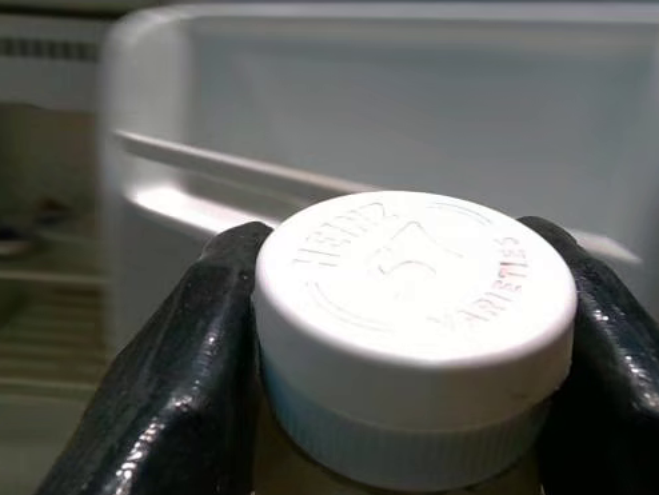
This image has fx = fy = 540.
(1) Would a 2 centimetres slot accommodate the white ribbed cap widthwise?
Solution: Nope.
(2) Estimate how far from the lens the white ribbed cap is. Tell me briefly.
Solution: 5.9 centimetres, roughly.
